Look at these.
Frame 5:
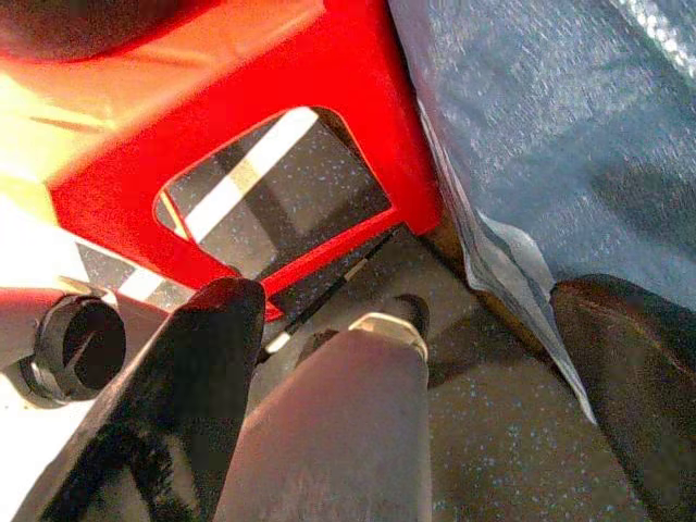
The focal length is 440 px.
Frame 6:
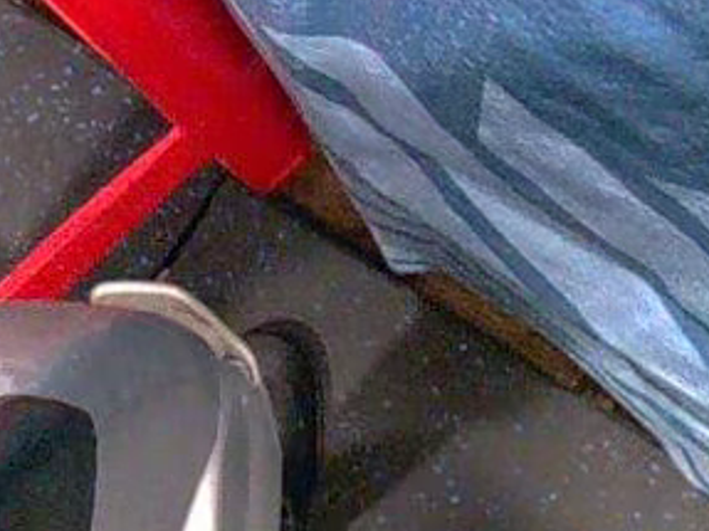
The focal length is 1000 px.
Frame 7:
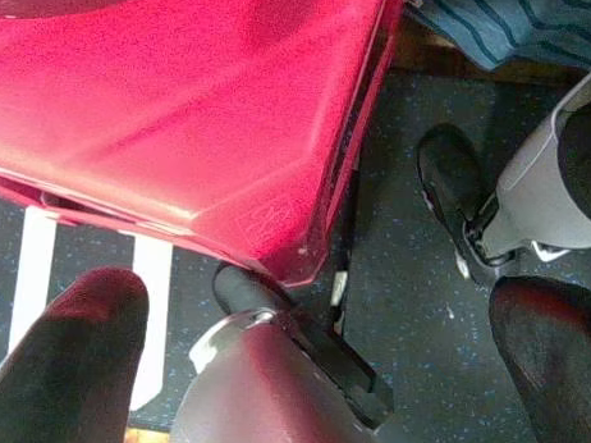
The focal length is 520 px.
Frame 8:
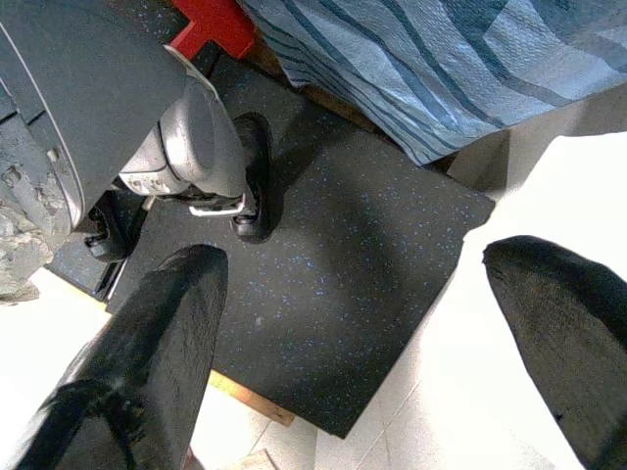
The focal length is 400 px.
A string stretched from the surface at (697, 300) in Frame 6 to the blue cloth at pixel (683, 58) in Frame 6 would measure 135 millimeters.
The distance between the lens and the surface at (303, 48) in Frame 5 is 261 millimeters.
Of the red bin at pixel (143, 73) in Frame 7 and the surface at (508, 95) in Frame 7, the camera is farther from the surface at (508, 95) in Frame 7.
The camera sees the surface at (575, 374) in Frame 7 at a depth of 76 millimeters.
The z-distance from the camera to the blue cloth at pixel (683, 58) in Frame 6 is 200 millimeters.
